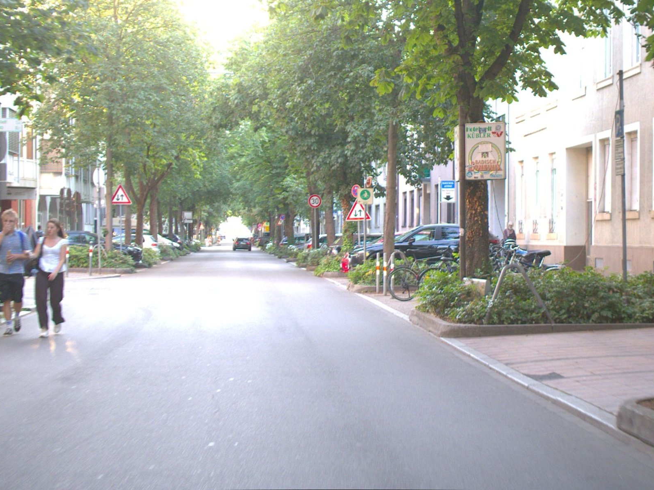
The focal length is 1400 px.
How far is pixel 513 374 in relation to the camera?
50.4ft

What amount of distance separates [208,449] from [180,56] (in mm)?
40911

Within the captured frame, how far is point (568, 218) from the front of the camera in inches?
1679

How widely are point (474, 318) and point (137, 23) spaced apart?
100 feet

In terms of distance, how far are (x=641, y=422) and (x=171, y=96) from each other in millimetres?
40429

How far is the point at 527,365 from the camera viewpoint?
1601 cm

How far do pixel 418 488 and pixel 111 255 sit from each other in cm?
4311

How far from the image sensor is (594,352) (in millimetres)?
16905

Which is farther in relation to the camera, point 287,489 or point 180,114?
point 180,114

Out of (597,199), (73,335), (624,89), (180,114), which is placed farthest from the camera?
(180,114)

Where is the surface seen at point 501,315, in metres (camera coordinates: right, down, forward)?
(2.49, 0.99, 19.98)

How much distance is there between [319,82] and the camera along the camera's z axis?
3185 cm

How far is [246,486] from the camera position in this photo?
331 inches

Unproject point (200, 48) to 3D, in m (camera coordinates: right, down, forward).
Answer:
(-4.67, -7.18, 51.55)

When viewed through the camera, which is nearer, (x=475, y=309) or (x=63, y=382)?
(x=63, y=382)

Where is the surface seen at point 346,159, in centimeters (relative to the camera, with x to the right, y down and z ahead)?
(63, -277, 4584)

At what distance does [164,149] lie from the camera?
193 feet

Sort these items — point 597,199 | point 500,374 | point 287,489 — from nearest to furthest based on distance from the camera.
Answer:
point 287,489, point 500,374, point 597,199

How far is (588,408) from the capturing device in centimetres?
1210

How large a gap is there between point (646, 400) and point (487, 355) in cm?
513

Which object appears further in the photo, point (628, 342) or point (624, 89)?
point (624, 89)

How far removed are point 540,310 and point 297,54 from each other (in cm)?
1555

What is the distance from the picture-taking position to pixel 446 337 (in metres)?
20.4
